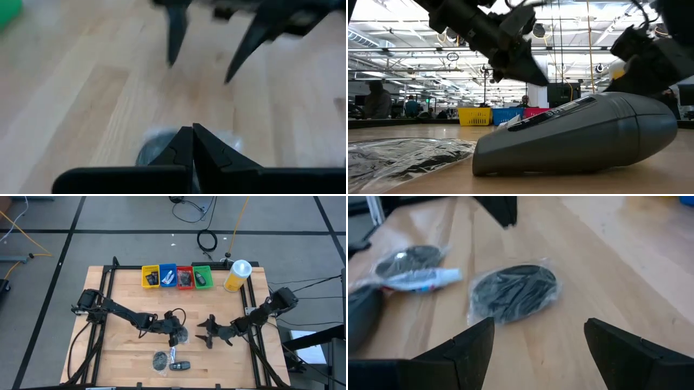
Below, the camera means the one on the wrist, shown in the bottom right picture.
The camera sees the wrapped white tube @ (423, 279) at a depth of 21.1cm.
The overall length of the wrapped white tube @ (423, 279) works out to 8.9cm.
